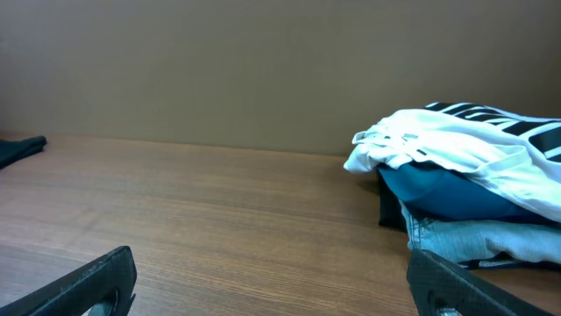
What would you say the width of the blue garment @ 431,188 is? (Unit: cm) 4.8 cm
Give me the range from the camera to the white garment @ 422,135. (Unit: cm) 39.6 cm
